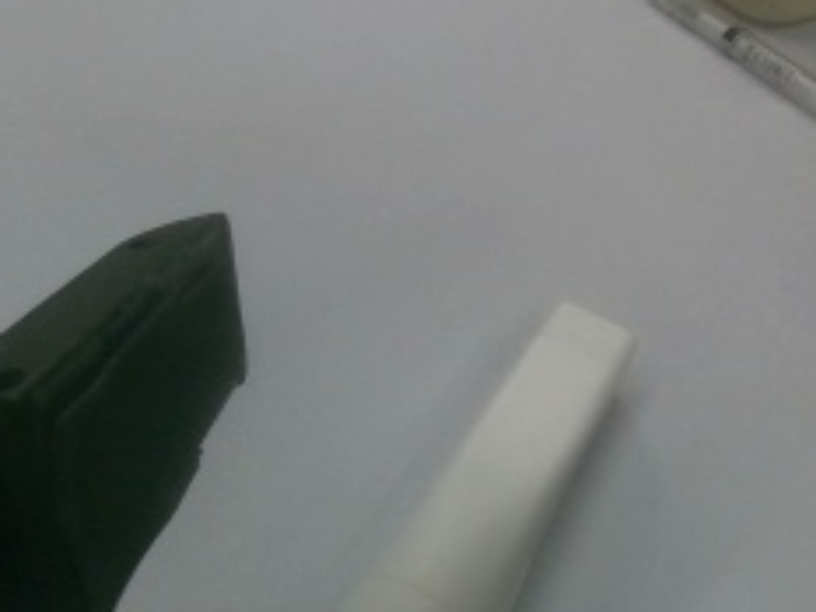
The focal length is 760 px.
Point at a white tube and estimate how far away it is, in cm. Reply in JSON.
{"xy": [453, 568], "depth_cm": 12.1}
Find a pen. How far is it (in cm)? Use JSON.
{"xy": [747, 50], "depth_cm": 29.1}
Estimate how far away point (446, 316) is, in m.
0.189
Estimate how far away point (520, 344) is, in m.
0.185
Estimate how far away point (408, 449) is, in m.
0.162
